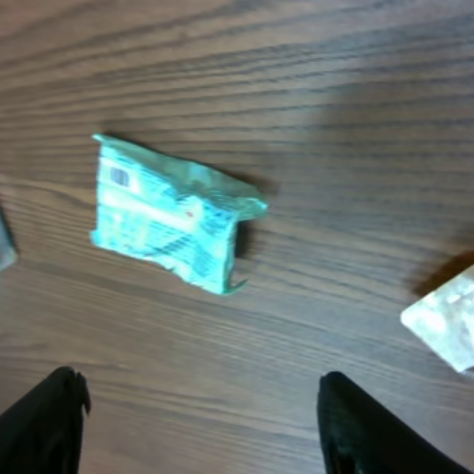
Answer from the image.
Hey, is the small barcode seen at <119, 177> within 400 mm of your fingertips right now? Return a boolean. True
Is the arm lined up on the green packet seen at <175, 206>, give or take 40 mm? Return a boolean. True
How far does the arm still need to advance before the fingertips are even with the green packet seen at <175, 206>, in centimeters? Around 16.0 cm to go.
